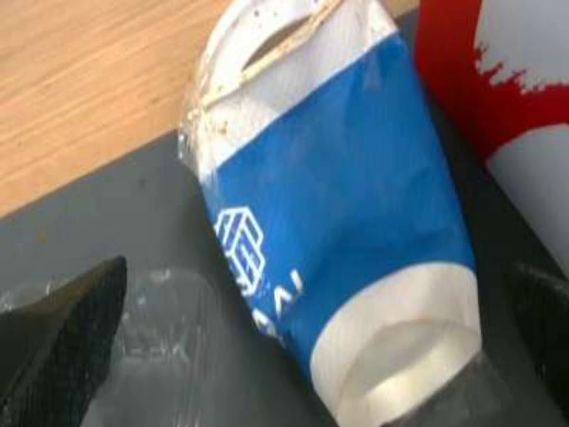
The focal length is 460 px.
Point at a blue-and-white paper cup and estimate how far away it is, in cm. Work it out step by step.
Location: (335, 194)
Endpoints: (220, 245), (443, 149)
Size in the image = √((443 - 220)² + (245 - 149)²) = 243 px
True size ≈ 8.8 cm
Distance from the camera = focal length × true size / size in the image = 460 × 8.8 / 243 = 16.7 cm
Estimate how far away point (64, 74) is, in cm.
32.5
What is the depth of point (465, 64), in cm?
20.0
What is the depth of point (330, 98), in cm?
17.8
